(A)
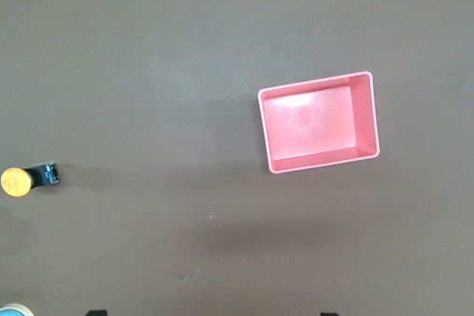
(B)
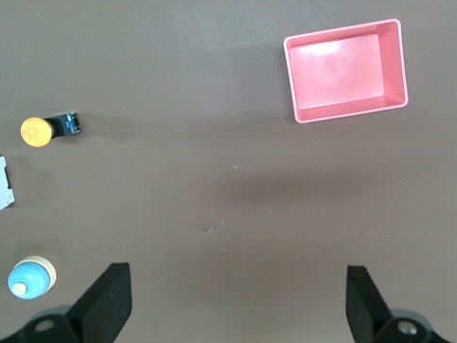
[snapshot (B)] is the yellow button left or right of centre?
left
